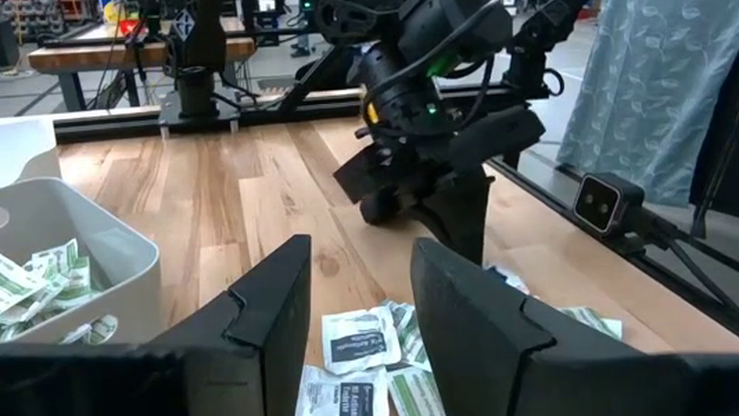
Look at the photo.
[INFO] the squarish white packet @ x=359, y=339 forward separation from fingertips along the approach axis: 14.7cm
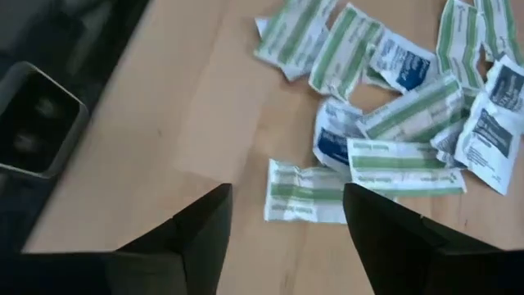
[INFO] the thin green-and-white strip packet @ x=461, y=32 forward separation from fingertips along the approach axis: 14.0cm
